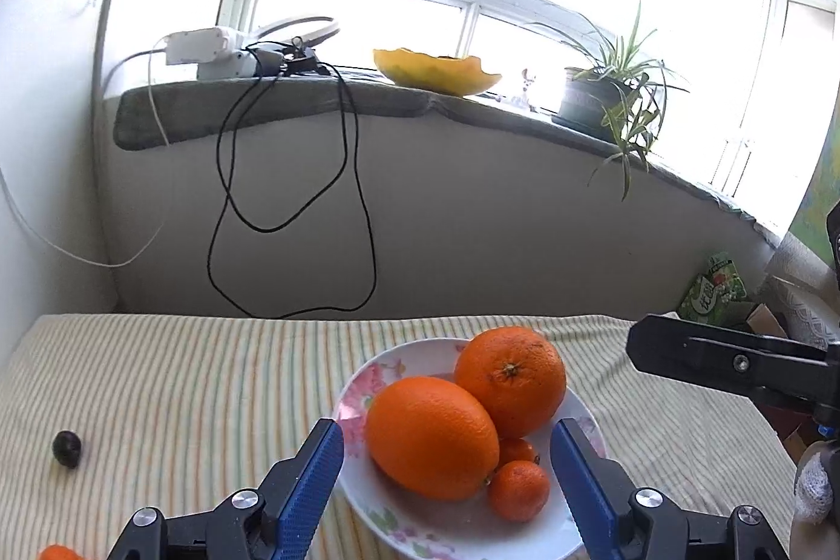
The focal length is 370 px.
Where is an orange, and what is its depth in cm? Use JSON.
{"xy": [432, 438], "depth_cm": 17.5}
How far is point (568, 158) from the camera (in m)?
0.50
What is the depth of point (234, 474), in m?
0.18
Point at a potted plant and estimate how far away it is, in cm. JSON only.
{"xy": [613, 98], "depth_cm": 41.8}
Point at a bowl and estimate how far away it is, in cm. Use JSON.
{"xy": [459, 539], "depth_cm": 17.6}
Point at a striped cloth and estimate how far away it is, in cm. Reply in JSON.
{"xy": [183, 410], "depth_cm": 20.4}
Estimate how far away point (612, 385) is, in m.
0.33
